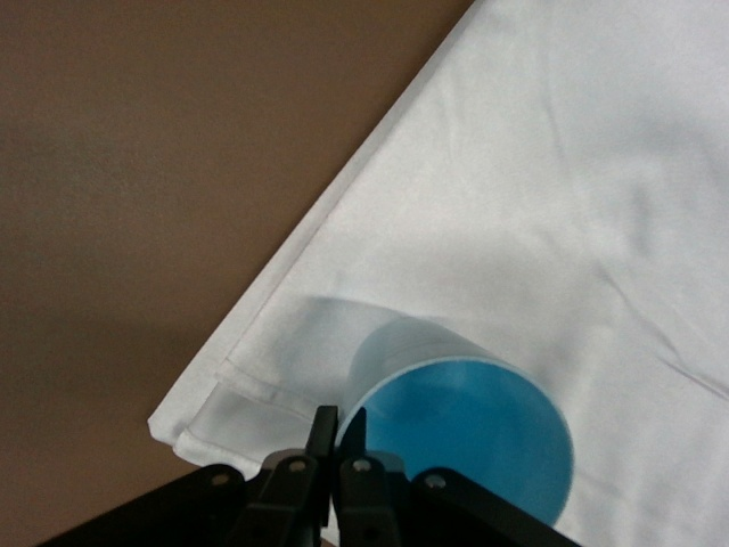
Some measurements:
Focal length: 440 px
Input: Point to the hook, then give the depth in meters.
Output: can't see any hook
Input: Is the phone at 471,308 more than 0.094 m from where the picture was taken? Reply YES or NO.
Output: can't see any phone
